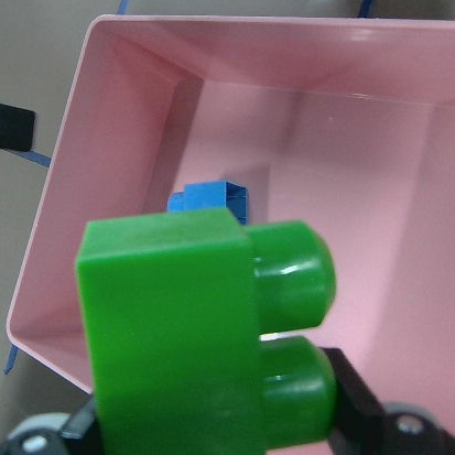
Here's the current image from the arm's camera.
Measured against the claw, the green block at (182, 290) lies left.
Measured at the fingertips, my distance to the blue block at (221, 193) is 212 mm.
